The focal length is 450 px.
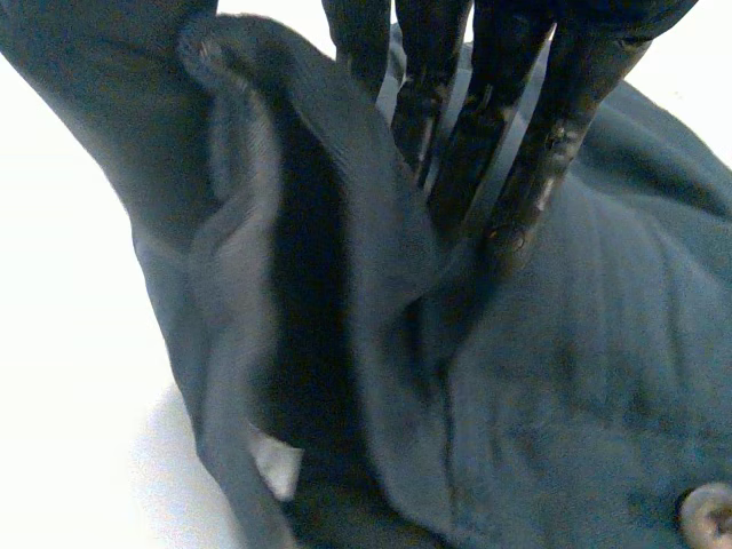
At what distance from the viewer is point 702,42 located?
0.573 metres

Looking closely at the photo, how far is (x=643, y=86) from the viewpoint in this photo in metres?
0.621

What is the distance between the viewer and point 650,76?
61.4cm

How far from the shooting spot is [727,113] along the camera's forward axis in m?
0.587

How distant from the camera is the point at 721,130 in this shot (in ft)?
1.961

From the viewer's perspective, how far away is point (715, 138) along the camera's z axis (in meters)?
0.604

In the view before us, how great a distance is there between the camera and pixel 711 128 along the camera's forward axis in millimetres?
602
